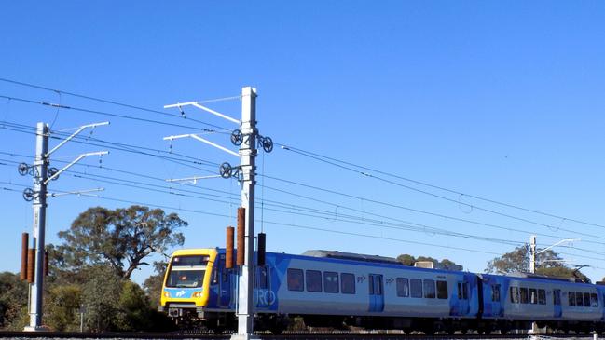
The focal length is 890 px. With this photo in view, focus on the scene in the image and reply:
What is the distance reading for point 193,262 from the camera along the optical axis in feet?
98.5

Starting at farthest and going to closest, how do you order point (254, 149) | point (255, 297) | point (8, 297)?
point (8, 297), point (255, 297), point (254, 149)

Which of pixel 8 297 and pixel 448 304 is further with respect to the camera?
pixel 8 297

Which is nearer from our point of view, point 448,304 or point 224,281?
point 224,281

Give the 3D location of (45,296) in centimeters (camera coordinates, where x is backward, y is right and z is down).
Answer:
(-4738, -1367, 673)

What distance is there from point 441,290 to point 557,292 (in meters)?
10.7

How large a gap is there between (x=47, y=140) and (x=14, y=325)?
1948cm

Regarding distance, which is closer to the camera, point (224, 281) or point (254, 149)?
point (254, 149)

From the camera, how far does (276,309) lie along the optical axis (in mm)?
30844

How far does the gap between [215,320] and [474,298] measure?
1551 cm

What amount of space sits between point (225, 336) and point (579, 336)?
65.5 ft

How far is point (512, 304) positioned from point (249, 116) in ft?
79.7

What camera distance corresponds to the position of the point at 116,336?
2686 centimetres

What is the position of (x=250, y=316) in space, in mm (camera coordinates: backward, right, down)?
(-23250, -1361, 3815)

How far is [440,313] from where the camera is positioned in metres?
39.0

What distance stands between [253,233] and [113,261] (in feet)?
159

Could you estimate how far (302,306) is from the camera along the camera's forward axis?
31.9m

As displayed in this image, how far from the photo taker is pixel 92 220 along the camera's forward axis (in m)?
70.9

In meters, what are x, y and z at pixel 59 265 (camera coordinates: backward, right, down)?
(-71.88, -19.61, 7.74)

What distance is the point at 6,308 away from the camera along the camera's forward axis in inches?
2414

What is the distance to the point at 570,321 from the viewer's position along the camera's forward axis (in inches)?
1928

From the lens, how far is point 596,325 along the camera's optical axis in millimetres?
52375

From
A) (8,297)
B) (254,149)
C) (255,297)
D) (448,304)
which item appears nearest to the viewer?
(254,149)
